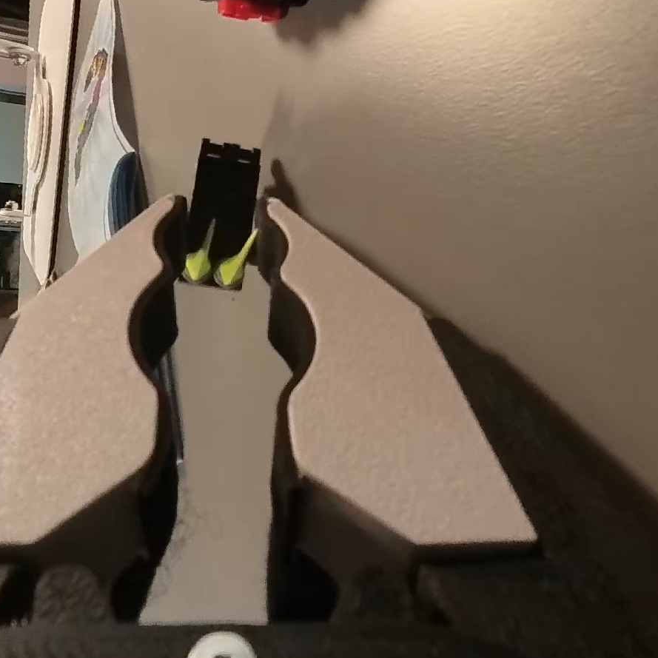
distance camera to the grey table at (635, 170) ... 8 centimetres.
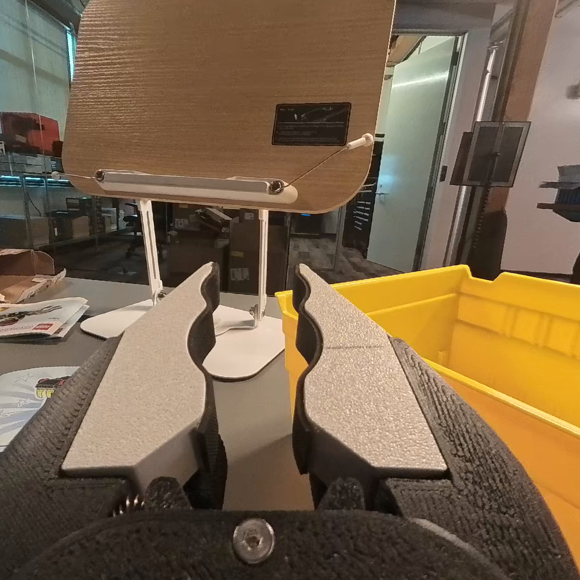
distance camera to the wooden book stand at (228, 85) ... 35 centimetres.
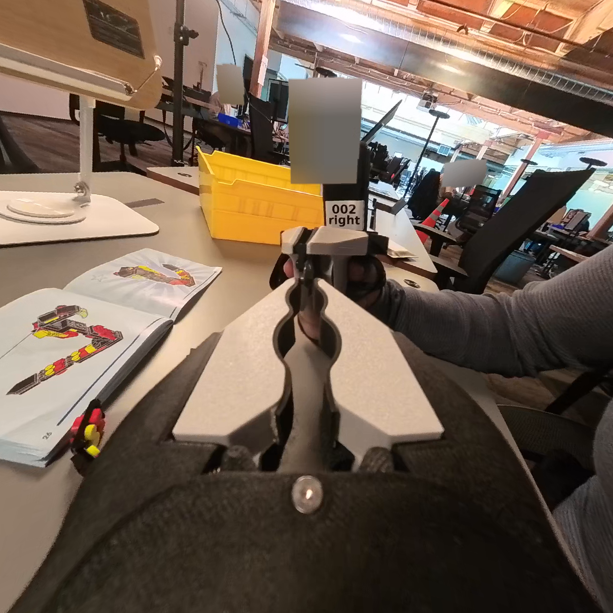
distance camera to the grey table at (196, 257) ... 38 centimetres.
